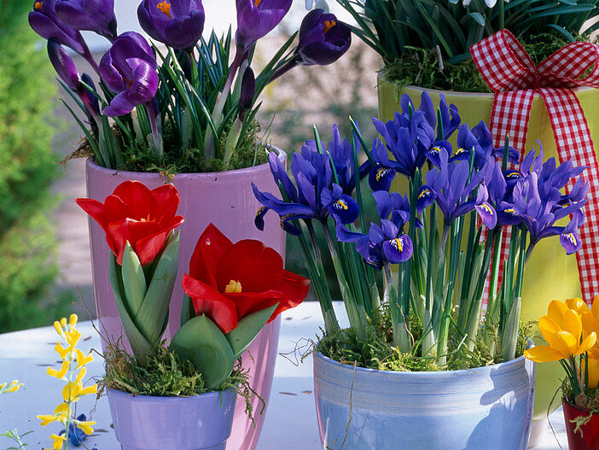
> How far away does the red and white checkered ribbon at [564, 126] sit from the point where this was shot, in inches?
39.8 in
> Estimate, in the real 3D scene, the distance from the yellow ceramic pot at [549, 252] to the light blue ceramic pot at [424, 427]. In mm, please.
167 mm
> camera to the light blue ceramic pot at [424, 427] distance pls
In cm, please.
91.7 cm
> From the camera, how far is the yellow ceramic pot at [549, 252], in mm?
1036 mm
